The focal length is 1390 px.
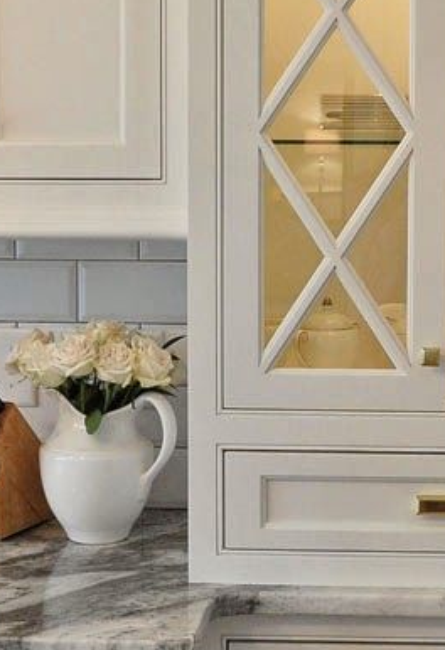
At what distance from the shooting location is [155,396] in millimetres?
2149

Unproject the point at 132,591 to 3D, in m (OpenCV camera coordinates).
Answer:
(-0.13, 0.38, 1.99)

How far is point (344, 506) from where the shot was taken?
198 centimetres

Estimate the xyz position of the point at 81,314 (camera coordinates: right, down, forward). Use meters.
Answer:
(-0.24, -0.02, 2.43)

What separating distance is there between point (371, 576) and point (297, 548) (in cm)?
11

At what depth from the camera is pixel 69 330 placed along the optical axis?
2.40 metres

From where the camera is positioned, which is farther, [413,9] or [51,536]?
[51,536]

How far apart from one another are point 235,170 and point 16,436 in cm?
63

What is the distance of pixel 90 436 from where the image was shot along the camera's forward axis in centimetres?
214

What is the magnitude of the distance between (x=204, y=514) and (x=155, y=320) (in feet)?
1.65

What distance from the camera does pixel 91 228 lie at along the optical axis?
2089mm

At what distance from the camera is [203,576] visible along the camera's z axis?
200 centimetres

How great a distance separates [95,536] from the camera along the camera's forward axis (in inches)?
86.1

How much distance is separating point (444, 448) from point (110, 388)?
1.72 feet

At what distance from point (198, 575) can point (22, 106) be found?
74cm

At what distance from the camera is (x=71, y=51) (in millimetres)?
2071

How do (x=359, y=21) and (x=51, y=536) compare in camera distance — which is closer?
(x=359, y=21)

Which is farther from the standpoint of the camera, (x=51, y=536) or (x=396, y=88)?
(x=51, y=536)

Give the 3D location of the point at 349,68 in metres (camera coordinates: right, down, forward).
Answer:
(0.18, -0.36, 1.91)

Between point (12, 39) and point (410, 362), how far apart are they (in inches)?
30.2

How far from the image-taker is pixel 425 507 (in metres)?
1.95
